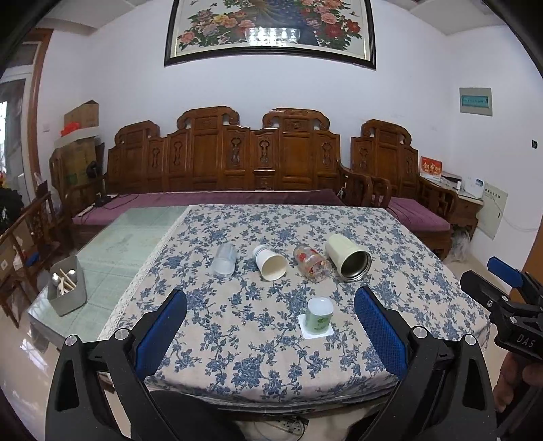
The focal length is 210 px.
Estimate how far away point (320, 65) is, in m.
1.272
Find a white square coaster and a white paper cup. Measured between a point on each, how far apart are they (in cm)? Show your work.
White square coaster: pixel (329, 331), depth ~ 37.0 cm
White paper cup: pixel (272, 265), depth ~ 50.2 cm
Difference across the image ~ 16.1 cm
Depth difference = 50.2 - 37.0 = 13.2 cm
Distance = sqrt(difference across the image**2 + depth difference**2) = sqrt(16.1**2 + 13.2**2) = 20.8 cm
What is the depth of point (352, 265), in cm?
52.9
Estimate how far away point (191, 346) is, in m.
0.325
